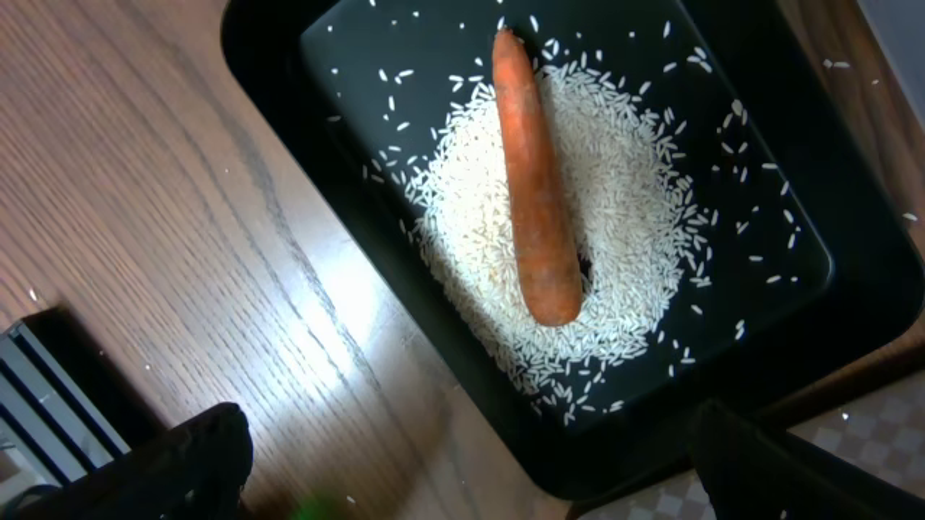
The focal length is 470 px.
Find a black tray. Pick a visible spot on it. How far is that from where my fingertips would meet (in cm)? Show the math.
Where the fingertips would meet: pixel (461, 426), depth ≈ 9.5 cm
Black tray: pixel (853, 260), depth ≈ 21.4 cm
Ahead = object depth - fingertip depth = 21.4 - 9.5 = 11.9 cm
Right of the fingertips ≈ 18.0 cm
Down from the fingertips ≈ -3.4 cm
Total distance = √(ahead² + right² + down²) = √(11.9² + 18.0² + (-3.4)²) = 21.8 cm
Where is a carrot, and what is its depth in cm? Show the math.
Pixel: (544, 243)
Edges: (515, 36), (556, 325)
Span in pixels = √((556 - 515)² + (325 - 36)²) = 292 px
Actual span ≈ 13.0 cm
Depth = focal length × actual span / span in pixels = 470 × 13.0 / 292 = 20.9 cm
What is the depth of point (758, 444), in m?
0.074
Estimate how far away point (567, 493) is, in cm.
21.8
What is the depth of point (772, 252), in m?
0.227
